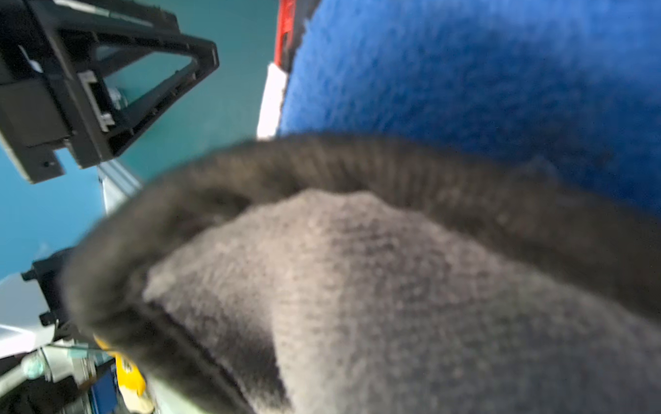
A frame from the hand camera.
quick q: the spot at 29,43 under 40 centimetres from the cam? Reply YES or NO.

YES

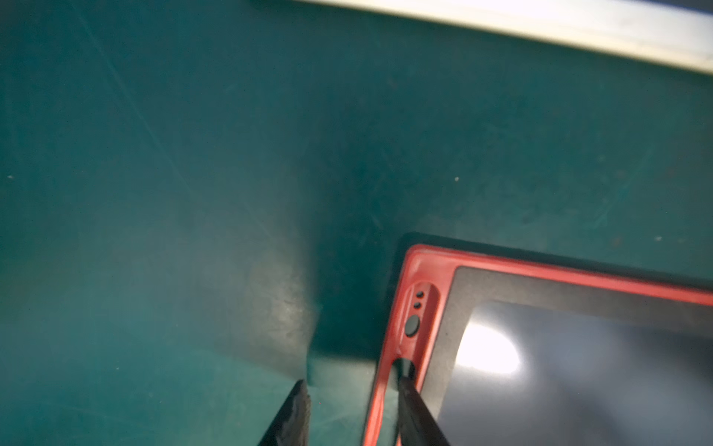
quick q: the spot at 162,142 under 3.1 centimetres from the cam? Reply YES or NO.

NO

